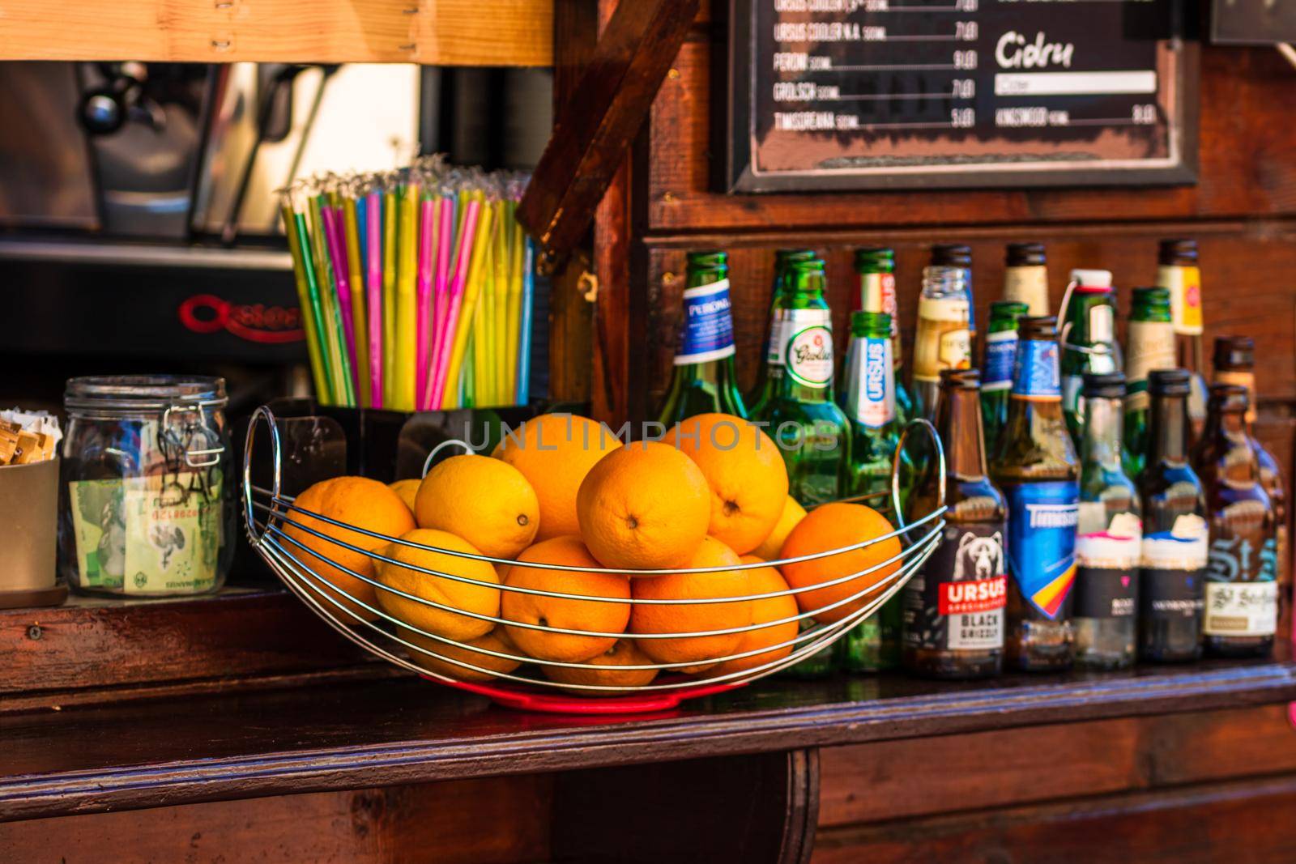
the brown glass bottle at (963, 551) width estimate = 0.06 m
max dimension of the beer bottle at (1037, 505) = 0.23 m
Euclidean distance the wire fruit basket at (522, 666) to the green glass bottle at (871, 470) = 0.30 m
